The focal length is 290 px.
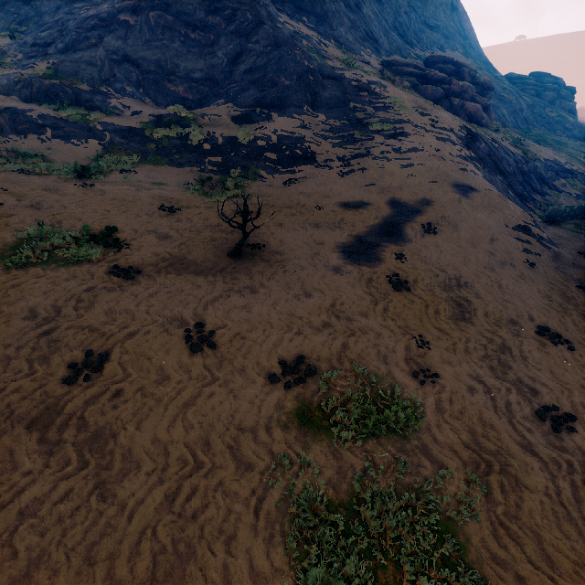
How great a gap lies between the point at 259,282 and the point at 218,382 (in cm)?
333

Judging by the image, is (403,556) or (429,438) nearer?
(403,556)

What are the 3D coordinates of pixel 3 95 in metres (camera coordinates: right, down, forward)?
(-17.74, -12.08, 17.94)

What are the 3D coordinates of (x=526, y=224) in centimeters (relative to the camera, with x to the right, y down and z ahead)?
(1037, -302, 1299)

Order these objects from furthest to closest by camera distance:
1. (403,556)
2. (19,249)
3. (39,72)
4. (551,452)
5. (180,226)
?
(39,72), (180,226), (19,249), (551,452), (403,556)

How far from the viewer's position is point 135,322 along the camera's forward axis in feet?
19.2

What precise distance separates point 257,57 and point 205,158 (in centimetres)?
1115

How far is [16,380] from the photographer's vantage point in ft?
14.6

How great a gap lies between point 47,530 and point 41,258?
653 cm

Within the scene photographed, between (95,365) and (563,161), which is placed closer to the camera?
(95,365)

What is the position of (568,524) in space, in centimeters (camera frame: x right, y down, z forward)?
(360, 303, 383)

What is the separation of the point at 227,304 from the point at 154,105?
1993cm

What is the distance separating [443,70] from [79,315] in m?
40.3

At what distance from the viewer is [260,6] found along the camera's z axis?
21.6 metres

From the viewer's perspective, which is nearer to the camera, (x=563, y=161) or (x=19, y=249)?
(x=19, y=249)

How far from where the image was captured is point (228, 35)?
2109 centimetres

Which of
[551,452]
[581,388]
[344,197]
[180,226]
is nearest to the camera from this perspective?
[551,452]

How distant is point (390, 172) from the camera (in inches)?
580

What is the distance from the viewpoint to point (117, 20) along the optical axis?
20.6m

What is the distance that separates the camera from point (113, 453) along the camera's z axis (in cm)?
379

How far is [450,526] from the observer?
360cm

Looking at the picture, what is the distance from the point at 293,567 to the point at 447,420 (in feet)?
10.6

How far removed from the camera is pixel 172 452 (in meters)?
3.89
